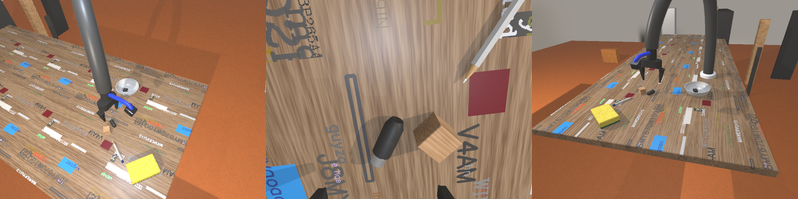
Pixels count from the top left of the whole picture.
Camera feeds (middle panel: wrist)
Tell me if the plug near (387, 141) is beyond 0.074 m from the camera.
Yep
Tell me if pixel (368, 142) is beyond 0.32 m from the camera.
Nope
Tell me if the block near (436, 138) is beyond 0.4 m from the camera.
Nope
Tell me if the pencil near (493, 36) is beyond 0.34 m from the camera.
Nope
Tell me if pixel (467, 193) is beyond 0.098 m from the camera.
Yep
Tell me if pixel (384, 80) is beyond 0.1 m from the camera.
Yep
